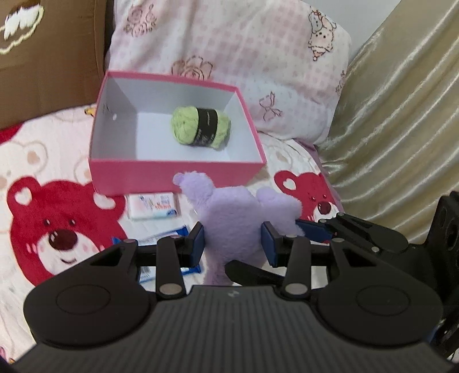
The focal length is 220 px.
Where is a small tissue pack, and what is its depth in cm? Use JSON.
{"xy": [151, 205], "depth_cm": 33.9}
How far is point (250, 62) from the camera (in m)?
0.444
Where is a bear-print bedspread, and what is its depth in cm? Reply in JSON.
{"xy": [57, 224], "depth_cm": 25.5}
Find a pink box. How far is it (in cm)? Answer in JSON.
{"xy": [143, 177], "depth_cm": 30.2}
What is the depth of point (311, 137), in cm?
60.2
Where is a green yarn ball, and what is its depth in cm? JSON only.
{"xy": [200, 129], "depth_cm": 40.7}
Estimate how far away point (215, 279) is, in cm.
13.9
